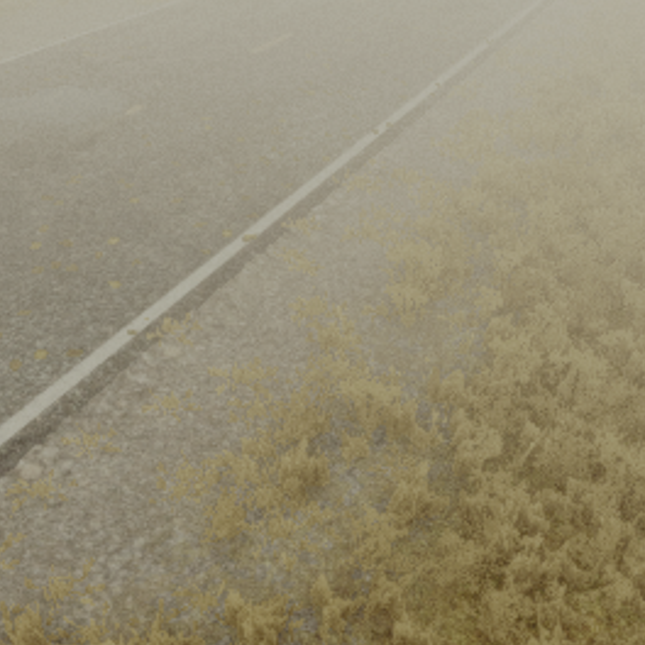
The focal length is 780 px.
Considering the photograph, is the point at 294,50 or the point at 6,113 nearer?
the point at 6,113

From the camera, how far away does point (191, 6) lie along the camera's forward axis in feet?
66.8

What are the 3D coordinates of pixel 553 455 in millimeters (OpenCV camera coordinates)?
(2166, 1242, 7014)

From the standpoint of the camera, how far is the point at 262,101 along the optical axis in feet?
48.7

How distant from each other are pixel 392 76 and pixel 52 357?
33.0 ft

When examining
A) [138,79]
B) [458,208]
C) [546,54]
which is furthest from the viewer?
[546,54]

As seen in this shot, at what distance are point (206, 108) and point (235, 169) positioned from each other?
95.7 inches

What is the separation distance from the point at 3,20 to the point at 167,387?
14032 mm

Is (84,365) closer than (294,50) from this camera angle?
Yes

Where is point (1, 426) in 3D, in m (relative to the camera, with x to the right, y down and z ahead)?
(-2.82, 1.02, 7.78)

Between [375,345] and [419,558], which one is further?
[375,345]

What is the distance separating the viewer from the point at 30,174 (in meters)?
12.2

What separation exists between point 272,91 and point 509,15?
8587 mm

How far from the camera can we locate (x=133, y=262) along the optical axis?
1018cm

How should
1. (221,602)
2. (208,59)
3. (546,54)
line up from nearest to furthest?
(221,602) → (208,59) → (546,54)

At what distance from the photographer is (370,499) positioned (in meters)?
6.92

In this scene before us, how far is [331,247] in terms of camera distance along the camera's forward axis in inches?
429

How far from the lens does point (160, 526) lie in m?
6.80

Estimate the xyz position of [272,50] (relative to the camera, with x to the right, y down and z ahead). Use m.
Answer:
(-0.78, -5.25, 17.31)

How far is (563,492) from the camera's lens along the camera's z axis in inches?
278

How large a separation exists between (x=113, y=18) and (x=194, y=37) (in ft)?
9.62

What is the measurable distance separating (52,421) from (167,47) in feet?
36.9

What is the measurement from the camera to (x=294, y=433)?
24.4 feet
